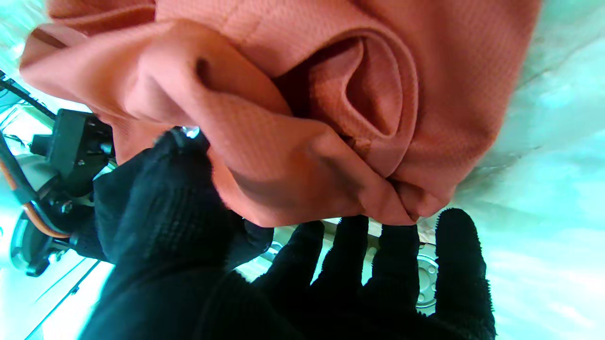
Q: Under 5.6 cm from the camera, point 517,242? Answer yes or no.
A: No.
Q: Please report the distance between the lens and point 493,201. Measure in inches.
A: 4.8 in.
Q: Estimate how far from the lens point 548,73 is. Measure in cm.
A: 7.3 cm.
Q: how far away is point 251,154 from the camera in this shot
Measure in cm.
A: 6.1 cm.
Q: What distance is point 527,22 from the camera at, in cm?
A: 5.4 cm.
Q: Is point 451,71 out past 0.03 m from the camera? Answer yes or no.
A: Yes.
